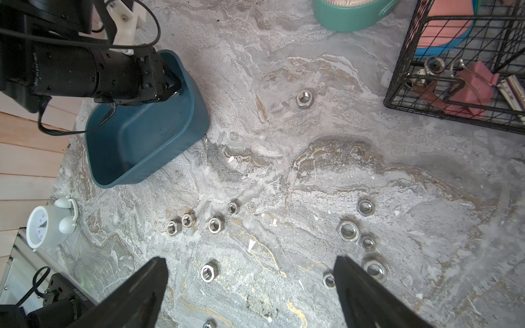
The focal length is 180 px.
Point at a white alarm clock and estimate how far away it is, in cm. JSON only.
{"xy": [52, 222], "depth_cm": 40.9}
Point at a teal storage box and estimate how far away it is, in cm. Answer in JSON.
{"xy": [340, 18], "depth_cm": 26.7}
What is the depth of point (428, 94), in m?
0.209
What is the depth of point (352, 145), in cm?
25.8
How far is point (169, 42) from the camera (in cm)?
42.1
